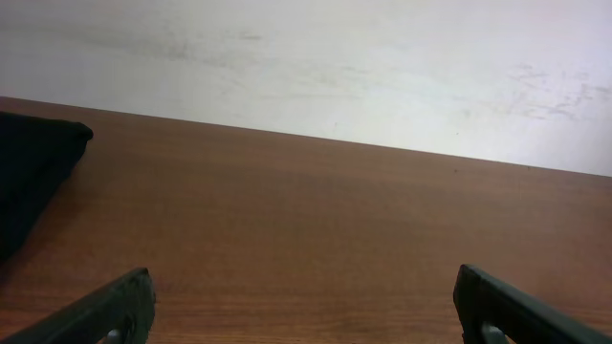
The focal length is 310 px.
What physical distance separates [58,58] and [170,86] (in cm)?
18.5

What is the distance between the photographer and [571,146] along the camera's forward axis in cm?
70.1

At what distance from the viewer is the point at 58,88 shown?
551 mm

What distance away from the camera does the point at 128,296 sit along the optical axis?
0.082 m

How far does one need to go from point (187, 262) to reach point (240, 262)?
0.052 meters

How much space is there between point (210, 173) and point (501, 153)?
2.061 feet

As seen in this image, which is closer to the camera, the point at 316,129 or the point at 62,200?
the point at 62,200

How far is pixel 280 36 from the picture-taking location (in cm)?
53.8

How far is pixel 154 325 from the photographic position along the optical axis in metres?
0.250

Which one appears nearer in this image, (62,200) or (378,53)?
(62,200)

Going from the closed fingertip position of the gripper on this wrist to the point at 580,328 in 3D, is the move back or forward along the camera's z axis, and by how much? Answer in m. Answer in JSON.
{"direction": "back", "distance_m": 0.036}

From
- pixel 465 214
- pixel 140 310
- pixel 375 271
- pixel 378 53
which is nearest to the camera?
pixel 140 310

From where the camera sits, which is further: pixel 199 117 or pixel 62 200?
pixel 199 117

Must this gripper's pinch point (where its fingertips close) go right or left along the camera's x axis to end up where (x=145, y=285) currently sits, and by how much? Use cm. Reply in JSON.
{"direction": "left", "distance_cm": 4.7}

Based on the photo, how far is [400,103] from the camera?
61.8 centimetres

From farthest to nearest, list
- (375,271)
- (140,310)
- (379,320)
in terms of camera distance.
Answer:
1. (375,271)
2. (379,320)
3. (140,310)

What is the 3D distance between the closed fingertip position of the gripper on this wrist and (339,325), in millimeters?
214

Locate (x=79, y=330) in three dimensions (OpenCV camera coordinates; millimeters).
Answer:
(-48, 33, 65)

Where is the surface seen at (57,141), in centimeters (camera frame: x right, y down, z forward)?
(-28.6, -3.5, 35.2)

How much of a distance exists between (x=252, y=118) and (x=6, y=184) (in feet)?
1.257

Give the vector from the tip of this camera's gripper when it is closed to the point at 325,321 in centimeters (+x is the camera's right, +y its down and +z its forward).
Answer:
(1.8, 10.2, 18.6)

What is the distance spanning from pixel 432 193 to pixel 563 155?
432 mm

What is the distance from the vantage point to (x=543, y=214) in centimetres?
52.5

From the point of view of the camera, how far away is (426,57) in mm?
576

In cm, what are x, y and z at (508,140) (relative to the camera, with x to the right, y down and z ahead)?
(44.4, -7.0, 68.1)

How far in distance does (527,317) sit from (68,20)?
26.59 inches

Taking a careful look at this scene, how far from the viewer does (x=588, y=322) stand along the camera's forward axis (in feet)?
1.097
